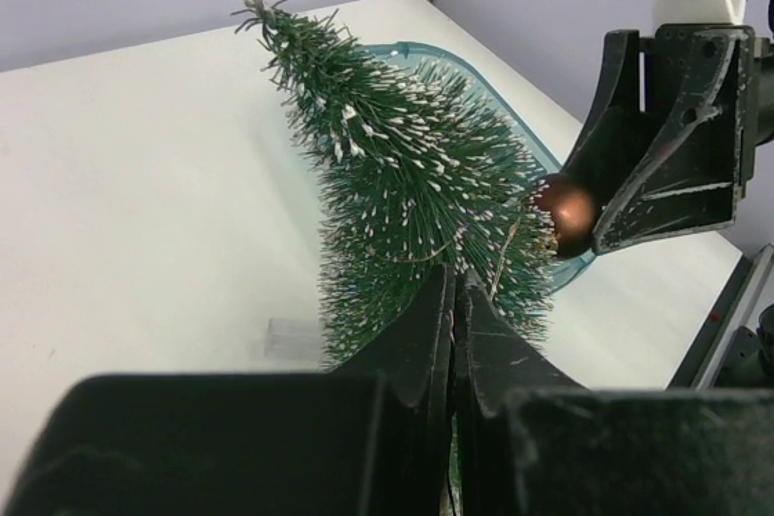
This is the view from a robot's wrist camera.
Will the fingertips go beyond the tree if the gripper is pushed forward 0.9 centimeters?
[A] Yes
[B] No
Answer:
B
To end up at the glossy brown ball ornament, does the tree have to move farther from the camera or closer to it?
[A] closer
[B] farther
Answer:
B
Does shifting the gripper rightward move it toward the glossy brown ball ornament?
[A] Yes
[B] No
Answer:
A
